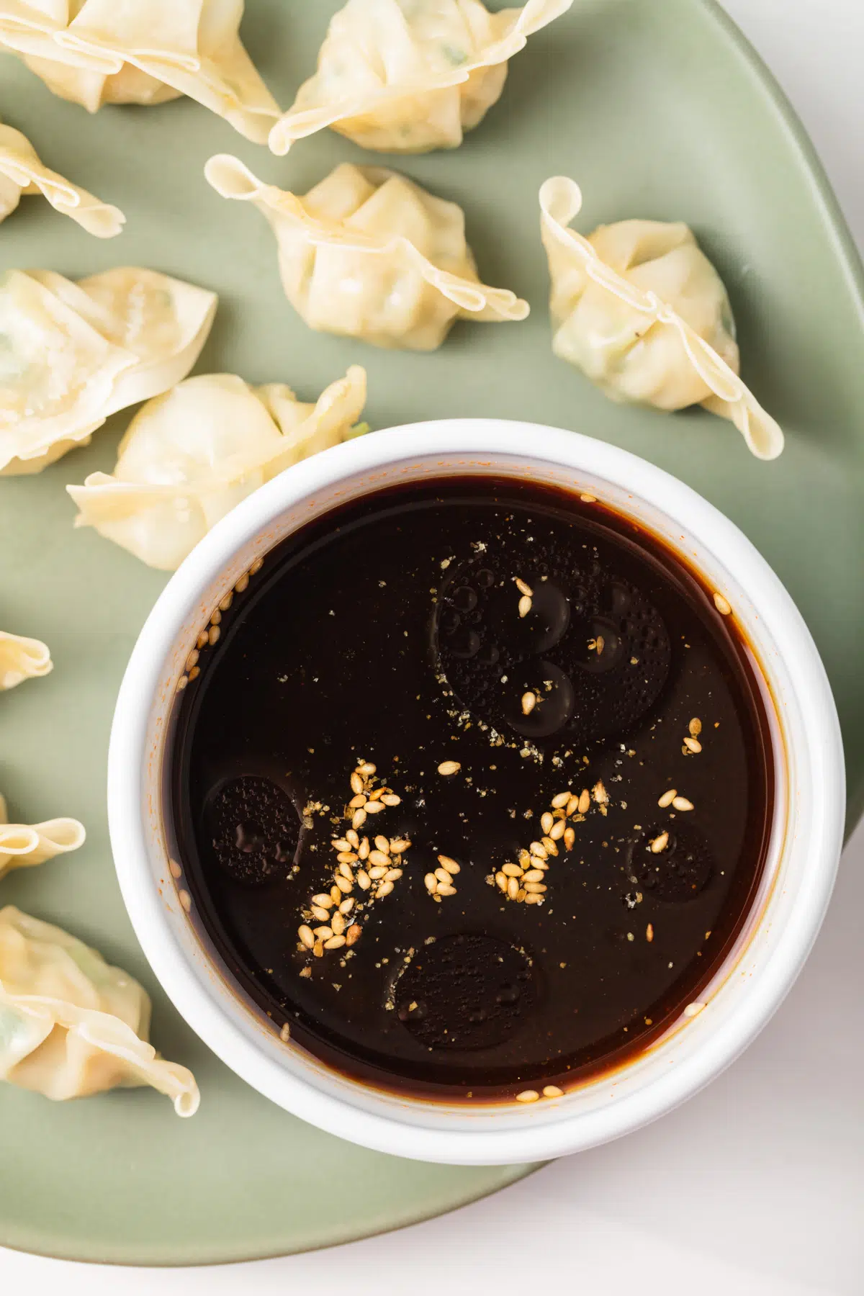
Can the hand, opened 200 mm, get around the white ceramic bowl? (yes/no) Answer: yes
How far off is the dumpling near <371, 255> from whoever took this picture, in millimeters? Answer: 226 mm
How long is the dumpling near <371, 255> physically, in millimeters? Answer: 51 mm
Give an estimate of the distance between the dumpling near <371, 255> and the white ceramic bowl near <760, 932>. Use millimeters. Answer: 112 mm
